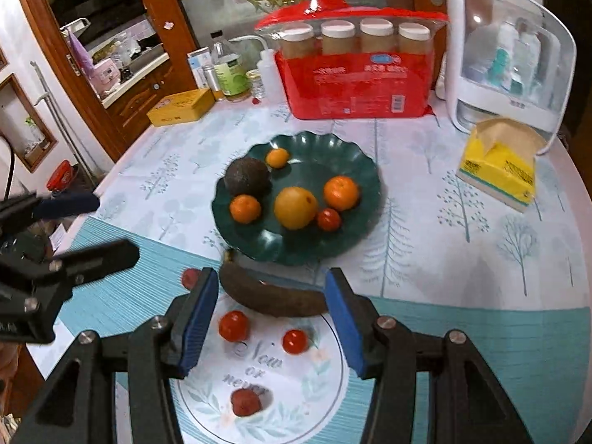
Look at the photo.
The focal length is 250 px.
Work out which of the avocado and the large yellow fruit at pixel 296,206 is closer to the camera. Answer in a sentence.
The large yellow fruit is closer.
In this image, is the avocado narrower than 11 cm? Answer yes or no.
yes
Give me the width of the large yellow fruit at pixel 296,206, please. No need to be exact. Tell me briefly.
Looks like 5 cm.
Which is nearer to us in this shot, the dark green dish or the yellow tissue box at pixel 183,107? Answer in a sentence.
The dark green dish is in front.
